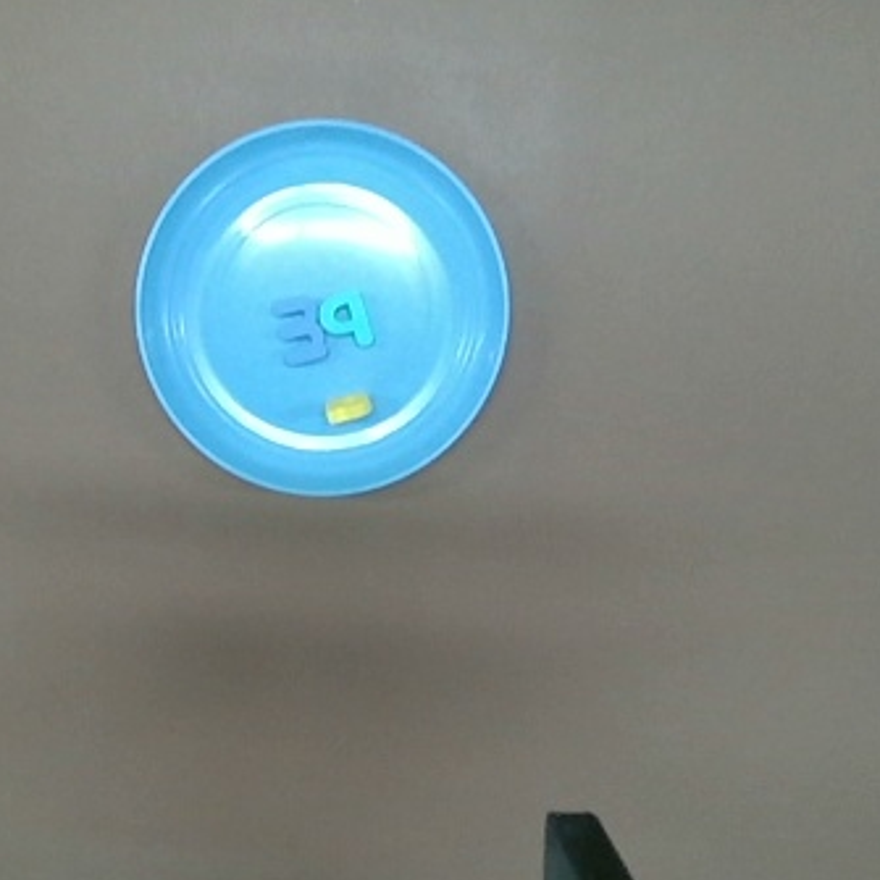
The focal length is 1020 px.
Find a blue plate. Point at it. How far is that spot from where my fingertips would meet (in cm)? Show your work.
Where the fingertips would meet: pixel (249, 835), depth ≈ 16.4 cm
Blue plate: pixel (324, 282), depth ≈ 55.2 cm
Ahead = object depth - fingertip depth = 55.2 - 16.4 = 38.8 cm
Right of the fingertips ≈ 1.7 cm
Down from the fingertips ≈ -15.3 cm
Straight-line distance = sqrt(ahead^2 + right^2 + down^2) = sqrt(38.8^2 + 1.7^2 + (-15.3)^2) = 41.7 cm
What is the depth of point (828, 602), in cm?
57.7
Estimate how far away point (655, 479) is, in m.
0.569
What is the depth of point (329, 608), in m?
0.588
